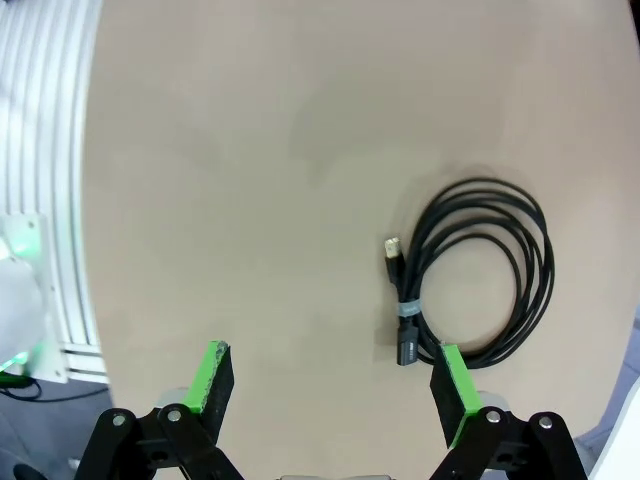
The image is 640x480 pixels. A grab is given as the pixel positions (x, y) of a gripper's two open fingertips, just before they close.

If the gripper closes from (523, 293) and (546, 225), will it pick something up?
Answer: No

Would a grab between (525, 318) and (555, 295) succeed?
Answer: No

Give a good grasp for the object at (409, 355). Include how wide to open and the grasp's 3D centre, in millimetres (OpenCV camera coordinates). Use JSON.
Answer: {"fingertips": [[507, 269], [559, 249]], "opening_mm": 65, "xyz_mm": [193, 10, 286]}

